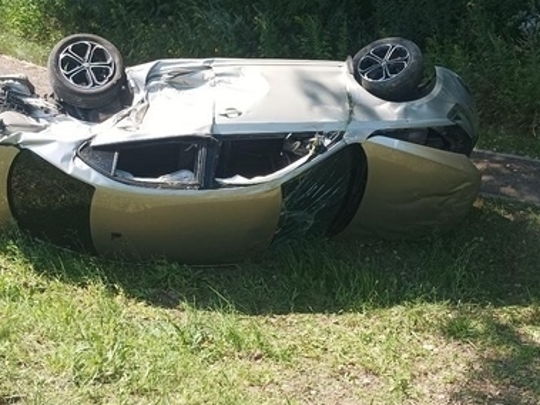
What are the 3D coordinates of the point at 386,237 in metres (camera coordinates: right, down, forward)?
(0.92, 0.28, 7.85)

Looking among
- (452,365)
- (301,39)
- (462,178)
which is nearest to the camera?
(452,365)

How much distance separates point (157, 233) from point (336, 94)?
5.69ft

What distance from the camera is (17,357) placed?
6.02m

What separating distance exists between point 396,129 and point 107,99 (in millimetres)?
2360

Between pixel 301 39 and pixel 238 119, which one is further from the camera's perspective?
pixel 301 39

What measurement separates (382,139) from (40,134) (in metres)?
2.48

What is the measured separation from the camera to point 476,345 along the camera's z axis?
6.69 meters

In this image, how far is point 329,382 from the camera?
6.10m

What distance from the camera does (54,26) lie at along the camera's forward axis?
14.4 meters

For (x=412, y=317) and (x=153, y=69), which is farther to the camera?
(x=153, y=69)

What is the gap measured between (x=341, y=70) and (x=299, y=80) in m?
0.45

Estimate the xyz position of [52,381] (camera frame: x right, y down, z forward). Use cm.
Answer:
(-131, 107, 581)

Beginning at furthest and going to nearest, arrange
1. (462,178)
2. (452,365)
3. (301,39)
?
1. (301,39)
2. (462,178)
3. (452,365)

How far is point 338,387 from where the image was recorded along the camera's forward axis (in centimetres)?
605

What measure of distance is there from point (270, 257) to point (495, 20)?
16.8 ft

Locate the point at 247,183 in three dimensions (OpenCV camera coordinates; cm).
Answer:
(-16, -13, 703)

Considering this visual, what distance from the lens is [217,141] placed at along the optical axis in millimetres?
7032

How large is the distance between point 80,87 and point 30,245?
1.36 metres

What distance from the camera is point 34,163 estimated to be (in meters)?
7.09

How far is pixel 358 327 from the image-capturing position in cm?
683

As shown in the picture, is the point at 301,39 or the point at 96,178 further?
the point at 301,39

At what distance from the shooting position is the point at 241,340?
21.2ft
